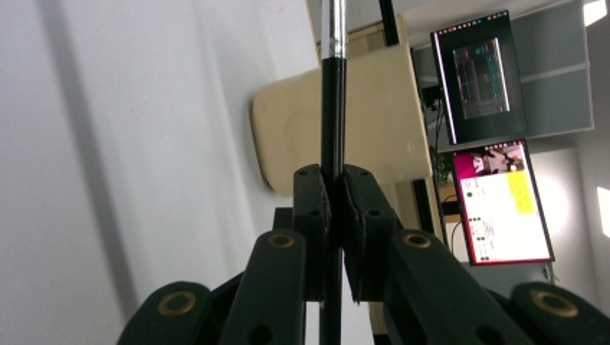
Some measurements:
Which sits further from the lens, the point at (413, 118) or the brush located at (331, 108)? Tell me briefly.
Answer: The point at (413, 118) is further away.
What's the straight distance from the point at (120, 292) over to the brush located at (331, 108)? Tell me briefly.
Answer: Estimated: 0.098m.
depth of the point at (120, 292)
Tell me briefly.
Answer: Depth: 0.111m.
depth of the point at (469, 115)
Tell me briefly.
Answer: The camera is 1.600m from the point at (469, 115).
What's the z-distance of the point at (147, 135) from the camera? Tell me briefly.
Answer: The camera is 0.134m from the point at (147, 135).
